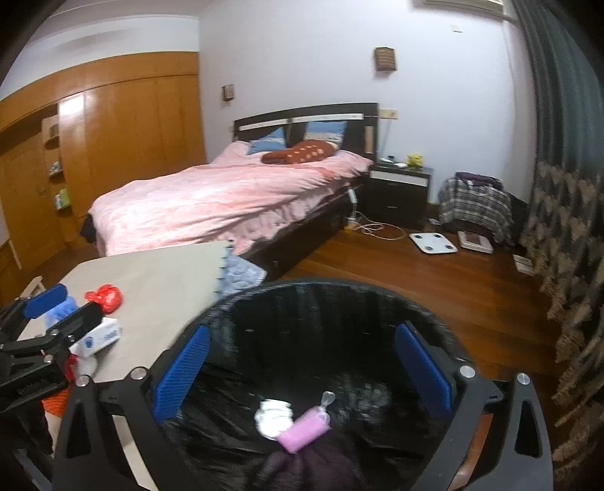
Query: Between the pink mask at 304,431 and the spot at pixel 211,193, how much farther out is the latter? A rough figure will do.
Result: I'd say 66 cm.
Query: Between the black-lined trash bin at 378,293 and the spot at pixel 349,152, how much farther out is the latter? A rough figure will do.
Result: I'd say 161 cm.
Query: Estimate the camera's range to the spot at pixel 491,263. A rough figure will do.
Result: Roughly 120 cm.
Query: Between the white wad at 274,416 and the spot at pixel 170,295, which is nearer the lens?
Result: The white wad at 274,416, it seems.
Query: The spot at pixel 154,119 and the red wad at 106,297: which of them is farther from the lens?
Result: The spot at pixel 154,119, I'd say.
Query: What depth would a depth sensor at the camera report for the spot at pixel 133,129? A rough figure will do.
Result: It's roughly 221 cm from the lens.
